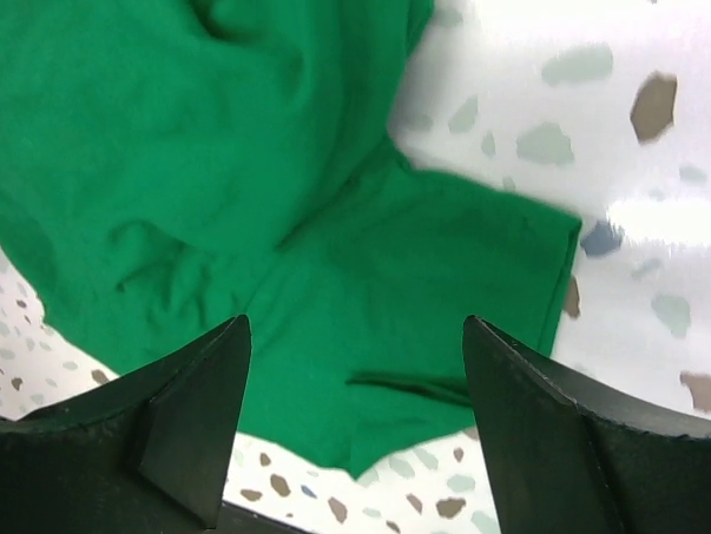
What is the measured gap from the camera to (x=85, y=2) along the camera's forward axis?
181 mm

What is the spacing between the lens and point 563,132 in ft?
0.52

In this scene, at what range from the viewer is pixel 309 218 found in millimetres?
200

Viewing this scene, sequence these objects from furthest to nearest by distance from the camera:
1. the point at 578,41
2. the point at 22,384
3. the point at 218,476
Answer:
the point at 22,384, the point at 578,41, the point at 218,476

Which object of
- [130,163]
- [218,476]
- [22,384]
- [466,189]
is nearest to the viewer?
[218,476]

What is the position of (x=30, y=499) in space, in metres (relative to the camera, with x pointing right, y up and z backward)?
(-0.039, -0.028, -0.055)

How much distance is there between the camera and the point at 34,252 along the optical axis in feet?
0.95

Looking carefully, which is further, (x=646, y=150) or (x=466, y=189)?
(x=466, y=189)

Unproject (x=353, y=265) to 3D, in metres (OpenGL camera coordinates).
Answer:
(-0.001, 0.000, -0.208)

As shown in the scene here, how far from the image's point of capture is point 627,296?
0.562ft

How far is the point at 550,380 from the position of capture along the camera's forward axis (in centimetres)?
9.2

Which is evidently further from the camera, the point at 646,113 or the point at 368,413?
the point at 368,413

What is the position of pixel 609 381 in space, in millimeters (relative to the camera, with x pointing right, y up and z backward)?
(103, -47, -186)

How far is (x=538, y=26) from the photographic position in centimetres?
15.0

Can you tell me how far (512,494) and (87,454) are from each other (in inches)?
3.37

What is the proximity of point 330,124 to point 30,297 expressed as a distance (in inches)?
11.15

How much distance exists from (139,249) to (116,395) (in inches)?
6.20

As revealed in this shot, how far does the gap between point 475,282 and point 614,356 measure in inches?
2.43

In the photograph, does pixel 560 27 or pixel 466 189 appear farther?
pixel 466 189

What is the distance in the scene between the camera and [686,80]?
0.14 meters

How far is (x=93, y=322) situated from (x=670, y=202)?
1.008 ft

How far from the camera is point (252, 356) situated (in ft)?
0.84

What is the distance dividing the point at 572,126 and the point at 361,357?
13.6 centimetres
